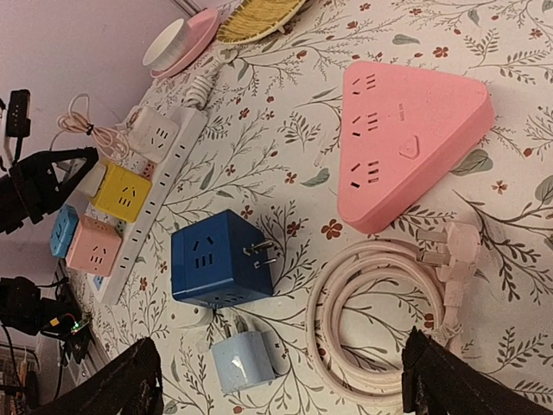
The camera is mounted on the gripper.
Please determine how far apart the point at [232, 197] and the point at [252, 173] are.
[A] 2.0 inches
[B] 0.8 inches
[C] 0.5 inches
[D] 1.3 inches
D
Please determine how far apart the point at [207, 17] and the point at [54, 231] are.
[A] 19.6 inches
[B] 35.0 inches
A
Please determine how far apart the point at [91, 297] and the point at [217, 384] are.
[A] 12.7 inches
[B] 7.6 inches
A
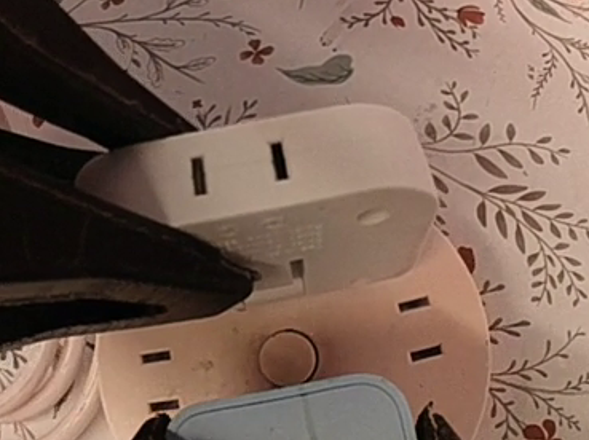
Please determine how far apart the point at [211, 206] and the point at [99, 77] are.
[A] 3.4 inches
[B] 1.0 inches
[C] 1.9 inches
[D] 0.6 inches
B
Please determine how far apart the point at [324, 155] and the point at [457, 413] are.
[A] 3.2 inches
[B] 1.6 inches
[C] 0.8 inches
A
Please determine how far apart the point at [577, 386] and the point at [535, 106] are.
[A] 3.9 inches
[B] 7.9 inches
A
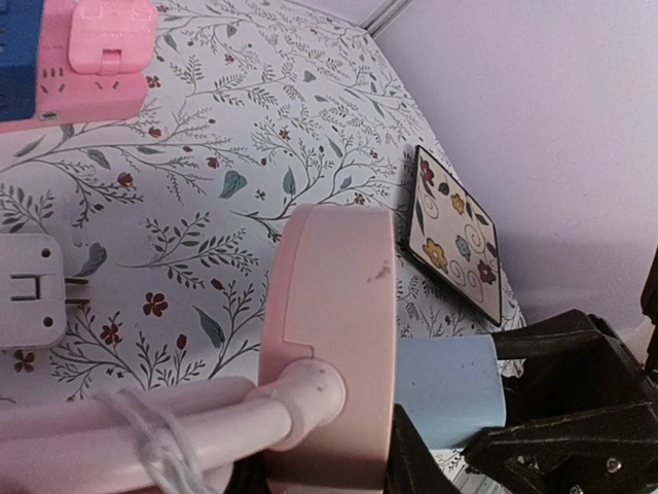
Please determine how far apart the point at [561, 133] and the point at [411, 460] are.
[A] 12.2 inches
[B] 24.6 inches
B
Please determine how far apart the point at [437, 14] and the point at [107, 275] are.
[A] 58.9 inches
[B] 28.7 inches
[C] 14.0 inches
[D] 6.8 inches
B
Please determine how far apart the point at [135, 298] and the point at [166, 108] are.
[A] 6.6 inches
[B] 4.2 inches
A
